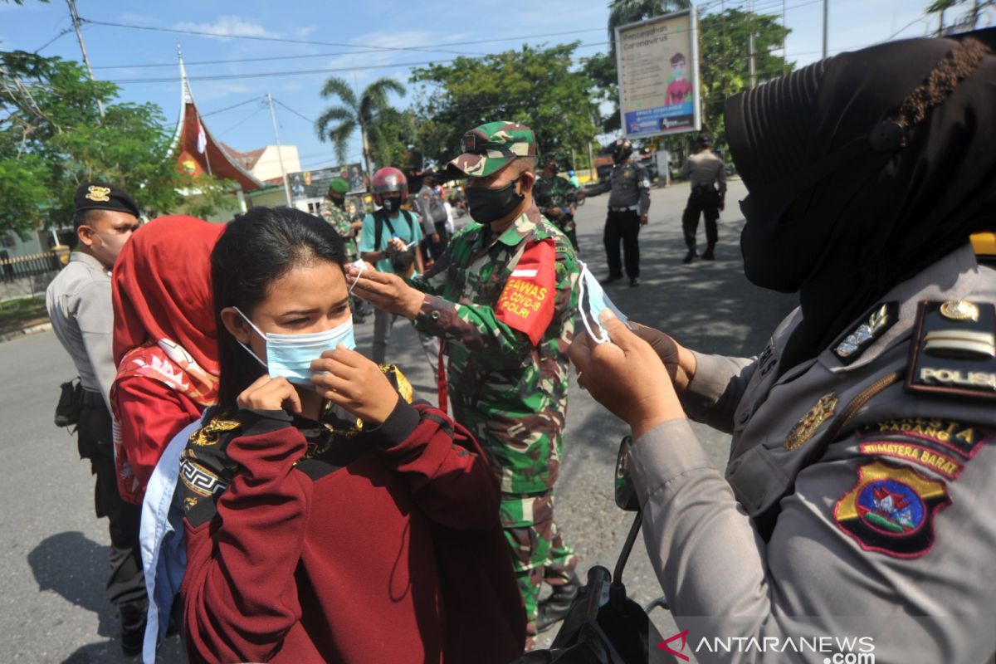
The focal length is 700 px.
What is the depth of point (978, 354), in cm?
64.8
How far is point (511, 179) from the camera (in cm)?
163.6
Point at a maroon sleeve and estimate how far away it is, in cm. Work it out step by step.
Position in the image: (439, 466)
Endpoints: (393, 411), (493, 525)
Apparent span = √((493 − 393)² + (525 − 411)²) = 152 px
Actual span ≈ 23.6 cm
Depth = focal length × actual span ÷ apparent span = 700 × 23.6 ÷ 152 = 108.7 cm
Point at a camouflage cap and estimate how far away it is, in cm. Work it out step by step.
Position in the image: (492, 148)
Endpoints: (446, 168), (532, 131)
Apparent span = √((532 − 446)² + (168 − 131)²) = 94 px
Actual span ≈ 22.2 cm
Depth = focal length × actual span ÷ apparent span = 700 × 22.2 ÷ 94 = 165.3 cm
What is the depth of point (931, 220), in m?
0.729
